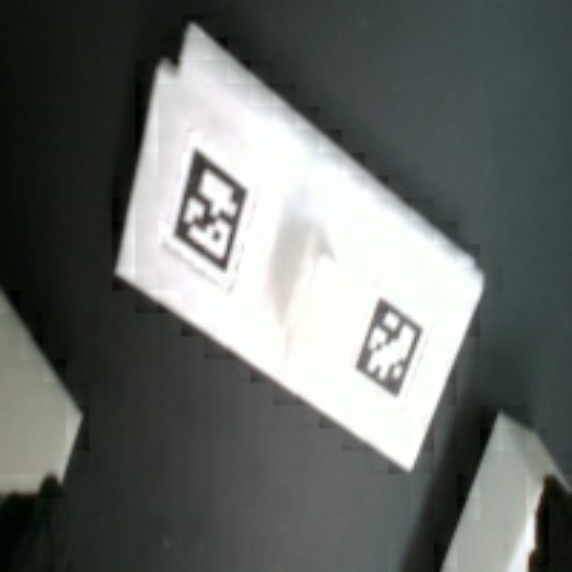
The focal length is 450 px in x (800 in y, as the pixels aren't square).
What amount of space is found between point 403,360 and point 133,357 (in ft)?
0.352

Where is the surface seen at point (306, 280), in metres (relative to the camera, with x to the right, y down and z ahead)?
(0.007, -0.001, 0.167)

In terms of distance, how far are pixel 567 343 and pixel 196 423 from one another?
0.162 m

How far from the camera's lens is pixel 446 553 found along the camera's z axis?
0.221 m

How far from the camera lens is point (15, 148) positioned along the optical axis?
15.7 cm

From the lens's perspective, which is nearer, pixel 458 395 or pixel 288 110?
pixel 288 110

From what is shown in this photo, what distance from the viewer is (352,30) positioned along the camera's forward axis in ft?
0.525

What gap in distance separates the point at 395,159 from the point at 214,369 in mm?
85

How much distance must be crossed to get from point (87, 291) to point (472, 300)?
0.484ft

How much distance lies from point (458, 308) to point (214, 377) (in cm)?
9.8

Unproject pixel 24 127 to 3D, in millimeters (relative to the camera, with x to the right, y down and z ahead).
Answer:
(-90, -31, 156)

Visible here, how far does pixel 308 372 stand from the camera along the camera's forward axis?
17.7 cm

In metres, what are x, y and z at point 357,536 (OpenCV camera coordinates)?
(0.034, 0.066, 0.213)

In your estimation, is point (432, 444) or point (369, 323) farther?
point (432, 444)

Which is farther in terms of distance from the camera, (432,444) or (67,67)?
(432,444)

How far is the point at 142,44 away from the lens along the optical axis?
6.05 inches

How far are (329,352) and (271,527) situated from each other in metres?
0.061

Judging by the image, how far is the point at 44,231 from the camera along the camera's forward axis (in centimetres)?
16.5

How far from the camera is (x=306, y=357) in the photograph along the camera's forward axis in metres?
0.175

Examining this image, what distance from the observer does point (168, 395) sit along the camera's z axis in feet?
0.608

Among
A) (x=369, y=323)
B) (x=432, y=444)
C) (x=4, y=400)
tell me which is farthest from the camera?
(x=432, y=444)

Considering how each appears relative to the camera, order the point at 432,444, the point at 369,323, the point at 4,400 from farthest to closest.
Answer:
the point at 432,444
the point at 369,323
the point at 4,400

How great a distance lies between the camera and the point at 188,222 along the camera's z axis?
0.158 m
